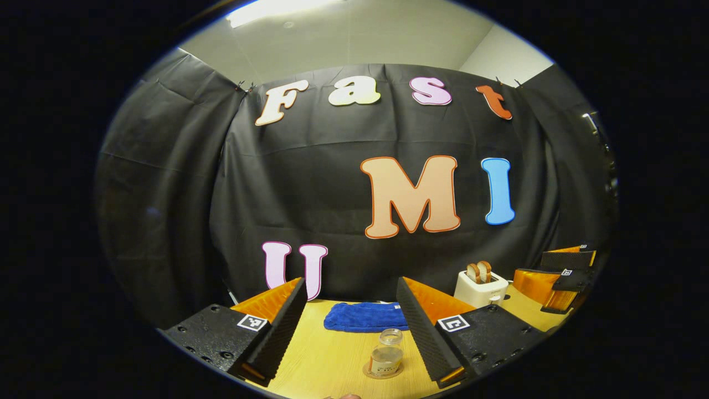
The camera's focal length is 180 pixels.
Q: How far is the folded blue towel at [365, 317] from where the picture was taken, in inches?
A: 18.1 inches.
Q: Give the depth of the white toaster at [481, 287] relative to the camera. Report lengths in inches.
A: 13.5 inches.
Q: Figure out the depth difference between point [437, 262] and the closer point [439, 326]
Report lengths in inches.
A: 19.9 inches.
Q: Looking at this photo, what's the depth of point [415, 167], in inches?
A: 22.7 inches.
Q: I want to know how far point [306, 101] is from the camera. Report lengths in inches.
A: 25.8 inches.
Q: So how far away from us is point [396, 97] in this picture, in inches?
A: 23.7 inches.
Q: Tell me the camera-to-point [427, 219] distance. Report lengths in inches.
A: 22.0 inches.
